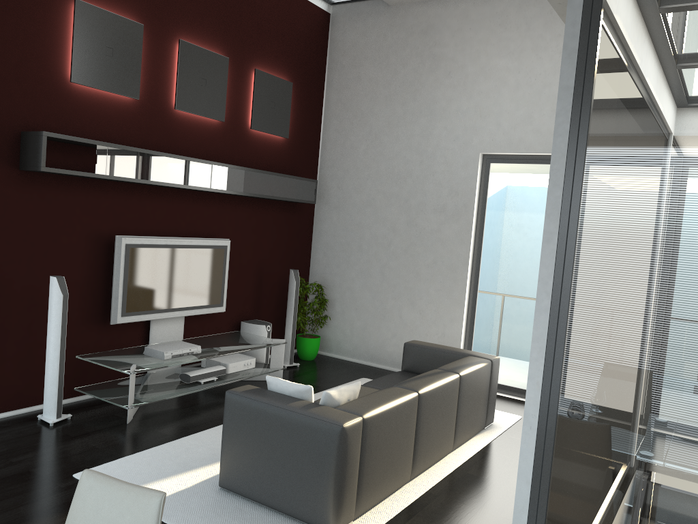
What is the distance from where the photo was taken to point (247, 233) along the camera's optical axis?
23.2 feet

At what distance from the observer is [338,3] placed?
25.9ft

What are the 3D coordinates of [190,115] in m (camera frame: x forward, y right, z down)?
(6.17, -1.62, -1.49)

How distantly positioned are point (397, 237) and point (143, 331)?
3.19 meters

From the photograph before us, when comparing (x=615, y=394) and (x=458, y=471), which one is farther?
(x=458, y=471)

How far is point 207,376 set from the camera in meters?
5.83

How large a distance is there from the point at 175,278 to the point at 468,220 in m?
3.32

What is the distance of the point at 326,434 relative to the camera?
3.42 metres

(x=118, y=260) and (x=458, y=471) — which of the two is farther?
(x=118, y=260)

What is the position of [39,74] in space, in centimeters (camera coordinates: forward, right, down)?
(482, -247, -149)

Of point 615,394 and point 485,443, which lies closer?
point 615,394

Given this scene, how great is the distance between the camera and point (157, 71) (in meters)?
5.77

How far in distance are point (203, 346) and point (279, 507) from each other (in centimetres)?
275

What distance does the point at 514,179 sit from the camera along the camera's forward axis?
6790 mm

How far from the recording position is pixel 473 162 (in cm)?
694

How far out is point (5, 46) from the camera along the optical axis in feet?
15.0

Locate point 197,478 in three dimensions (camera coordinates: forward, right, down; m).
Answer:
(4.03, -1.01, 1.44)

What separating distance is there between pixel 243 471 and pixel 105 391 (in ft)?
6.94

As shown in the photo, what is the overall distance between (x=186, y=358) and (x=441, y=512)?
275cm

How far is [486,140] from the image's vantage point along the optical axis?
22.5ft

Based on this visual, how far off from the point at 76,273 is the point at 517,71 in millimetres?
4972

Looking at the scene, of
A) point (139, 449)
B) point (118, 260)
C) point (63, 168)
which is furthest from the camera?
point (118, 260)

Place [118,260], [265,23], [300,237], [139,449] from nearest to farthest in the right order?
[139,449], [118,260], [265,23], [300,237]
